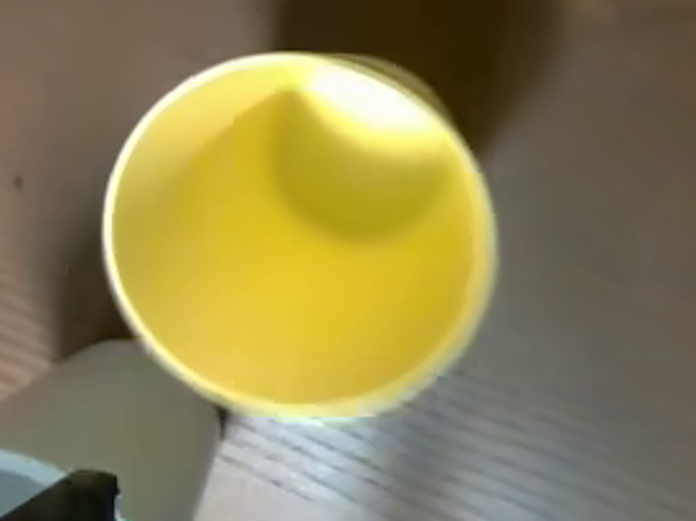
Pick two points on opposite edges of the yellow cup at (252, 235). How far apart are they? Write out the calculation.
Real span ≈ 7.7 cm
Edges: (105, 235), (494, 235)
Span in the image = 494 - 105 = 389 px
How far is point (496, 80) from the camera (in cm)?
23.1
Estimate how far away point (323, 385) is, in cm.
17.6
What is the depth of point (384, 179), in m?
0.24
